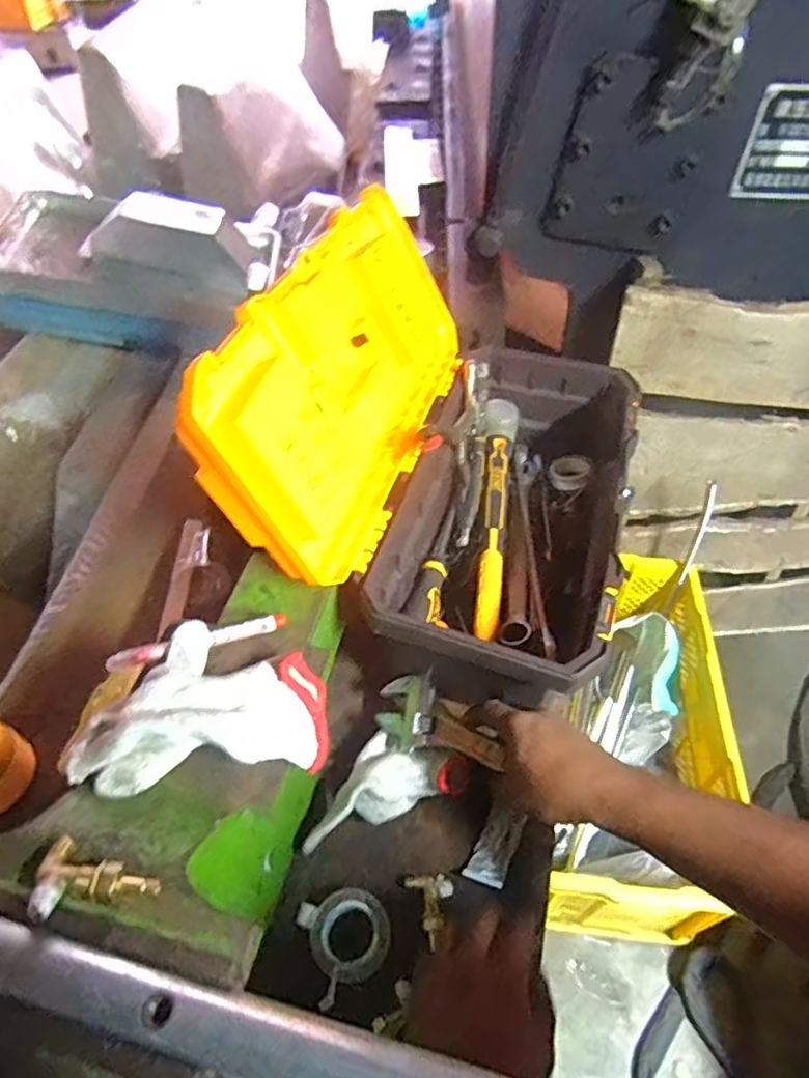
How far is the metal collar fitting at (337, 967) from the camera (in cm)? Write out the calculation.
Opposite edges: (302, 902), (330, 1009)
Physical size ≈ 8.7 cm
Apparent size = sqrt((330 - 302)^2 + (1009 - 902)^2) = 111 px
Focal length ≈ 640 px
Depth = focal length * physical size / apparent size = 640 * 8.7 / 111 = 50.2 cm
